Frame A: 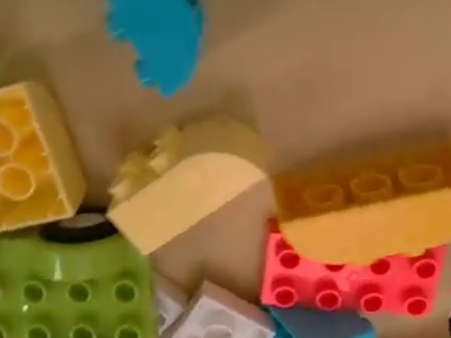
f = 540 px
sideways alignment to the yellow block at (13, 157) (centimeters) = left 6.1
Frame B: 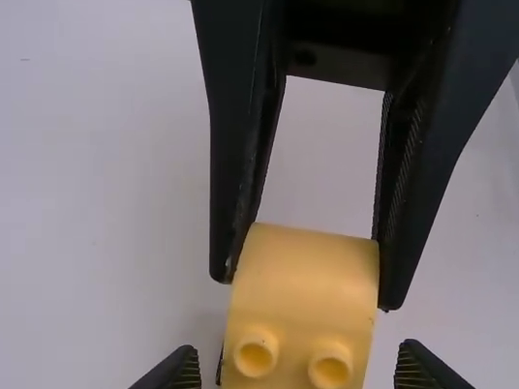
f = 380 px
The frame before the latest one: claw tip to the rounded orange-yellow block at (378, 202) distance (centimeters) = 9.0
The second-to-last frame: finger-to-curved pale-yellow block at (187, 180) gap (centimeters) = 7.0
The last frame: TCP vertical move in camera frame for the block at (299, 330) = up
